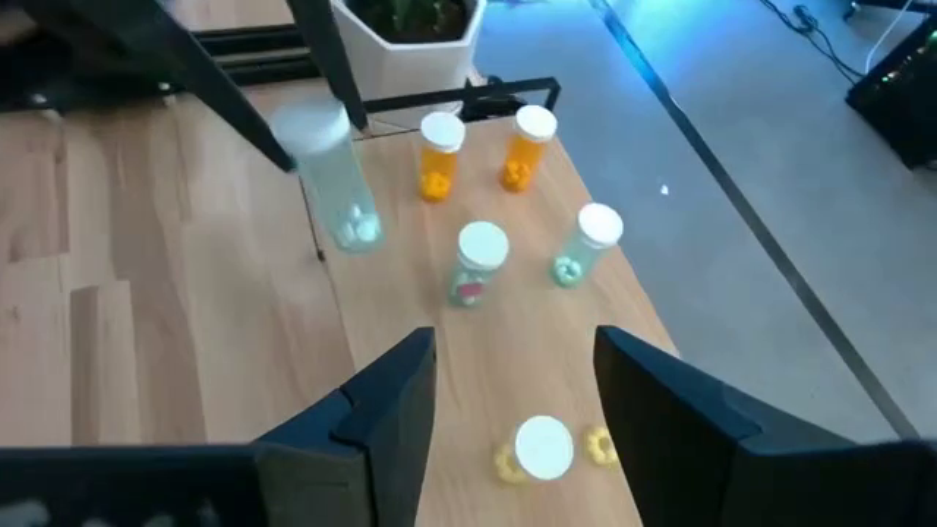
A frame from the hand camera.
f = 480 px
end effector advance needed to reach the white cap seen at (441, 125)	19.9 centimetres
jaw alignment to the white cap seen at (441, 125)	left 3.3 centimetres and up 3.4 centimetres
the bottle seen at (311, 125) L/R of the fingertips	left
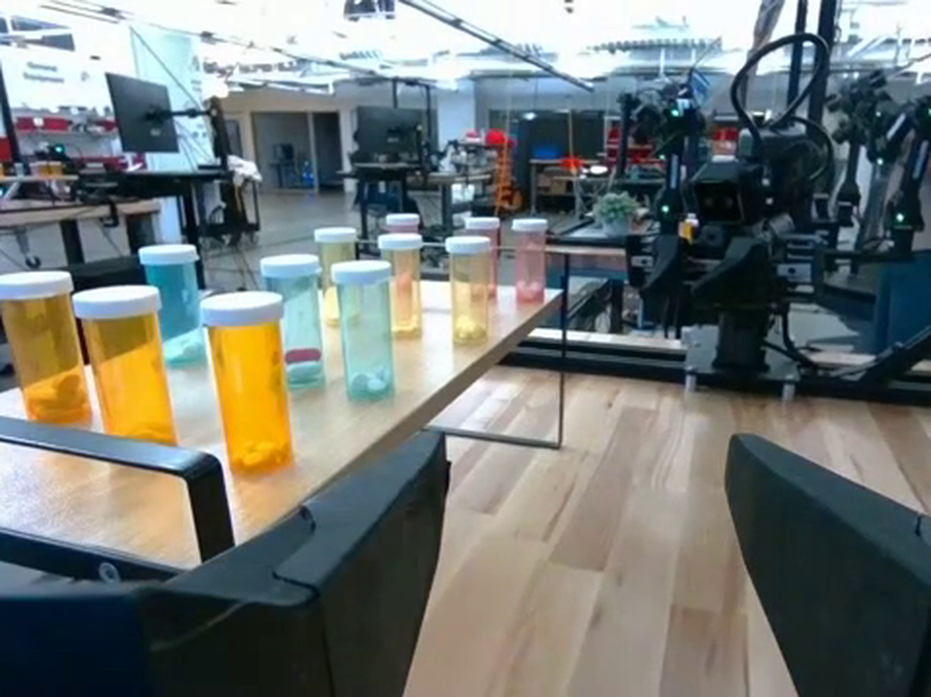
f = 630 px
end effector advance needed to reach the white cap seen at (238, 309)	10.1 centimetres
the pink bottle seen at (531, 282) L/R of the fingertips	left
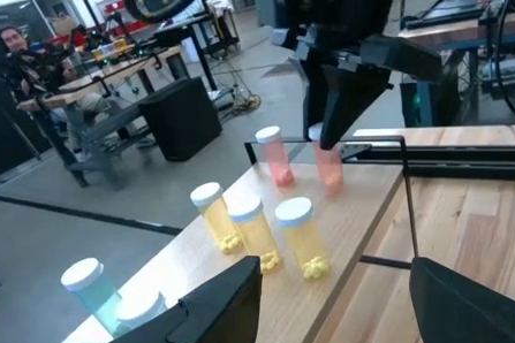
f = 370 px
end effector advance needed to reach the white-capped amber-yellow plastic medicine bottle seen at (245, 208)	16.1 centimetres
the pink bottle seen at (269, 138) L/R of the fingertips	left
